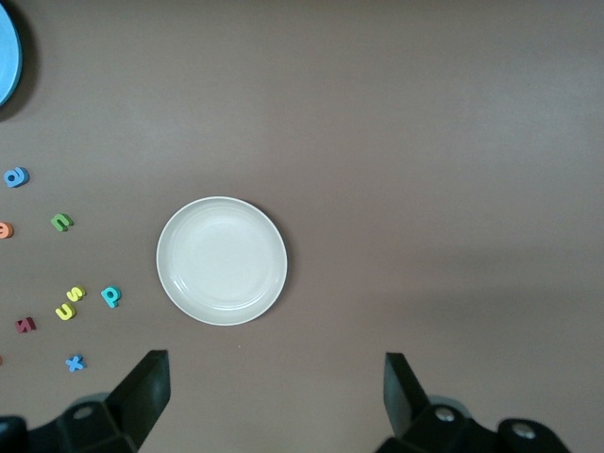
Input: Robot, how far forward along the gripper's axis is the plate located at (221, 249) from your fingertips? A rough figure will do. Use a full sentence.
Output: The gripper's remaining advance to be level with the plate located at (221, 249) is 40 cm.
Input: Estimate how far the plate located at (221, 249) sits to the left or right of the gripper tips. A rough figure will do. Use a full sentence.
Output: Compared with the fingertips, the plate located at (221, 249) sits off to the side by 11 cm to the left.
